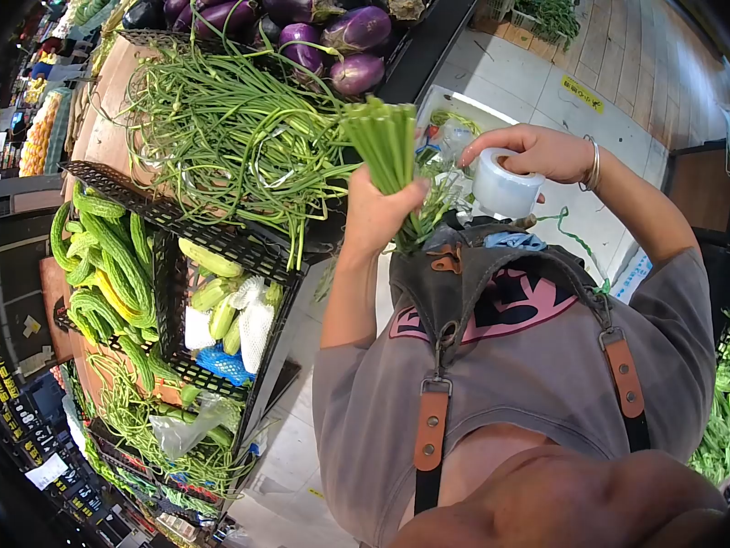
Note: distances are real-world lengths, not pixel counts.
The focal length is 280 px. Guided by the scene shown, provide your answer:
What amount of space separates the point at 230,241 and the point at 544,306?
1.887ft

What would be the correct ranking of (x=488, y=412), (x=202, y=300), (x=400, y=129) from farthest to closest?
(x=202, y=300) > (x=400, y=129) > (x=488, y=412)

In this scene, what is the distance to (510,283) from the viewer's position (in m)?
0.247

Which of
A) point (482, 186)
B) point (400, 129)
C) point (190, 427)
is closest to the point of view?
point (400, 129)

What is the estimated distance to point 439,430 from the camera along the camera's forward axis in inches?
7.22

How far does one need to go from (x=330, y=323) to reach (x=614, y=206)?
0.376 m

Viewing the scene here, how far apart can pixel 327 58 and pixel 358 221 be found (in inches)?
13.26

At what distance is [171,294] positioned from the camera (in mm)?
606

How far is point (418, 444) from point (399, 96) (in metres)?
1.136

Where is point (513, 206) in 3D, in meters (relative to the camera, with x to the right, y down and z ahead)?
(0.145, -0.067, 0.243)

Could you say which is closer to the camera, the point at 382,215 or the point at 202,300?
the point at 382,215

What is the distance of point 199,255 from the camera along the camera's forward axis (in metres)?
0.519

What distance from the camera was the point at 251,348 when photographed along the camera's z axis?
24.15 inches

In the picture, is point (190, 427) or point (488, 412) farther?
point (190, 427)

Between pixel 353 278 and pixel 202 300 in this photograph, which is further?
pixel 202 300

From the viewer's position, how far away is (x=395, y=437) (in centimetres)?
19.5

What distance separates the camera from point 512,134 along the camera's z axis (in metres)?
0.228

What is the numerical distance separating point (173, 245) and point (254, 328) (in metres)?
0.290

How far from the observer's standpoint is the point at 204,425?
26.20 inches

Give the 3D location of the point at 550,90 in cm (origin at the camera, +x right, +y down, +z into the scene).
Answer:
(103.7, -104.4, 107.2)

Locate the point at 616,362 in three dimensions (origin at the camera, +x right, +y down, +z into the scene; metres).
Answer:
(0.194, 0.068, 0.143)

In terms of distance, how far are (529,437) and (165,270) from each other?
0.726 m

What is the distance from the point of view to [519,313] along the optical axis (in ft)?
0.721
